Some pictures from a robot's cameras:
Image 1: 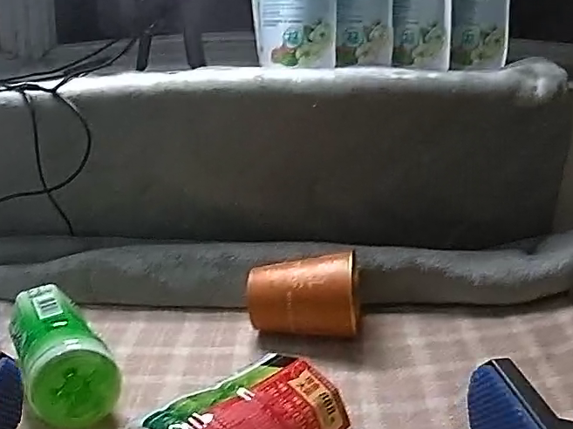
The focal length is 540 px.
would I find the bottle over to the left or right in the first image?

Left.

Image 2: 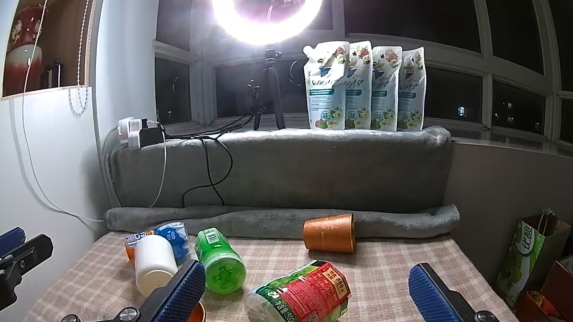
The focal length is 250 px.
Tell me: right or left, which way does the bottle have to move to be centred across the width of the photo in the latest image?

Right.

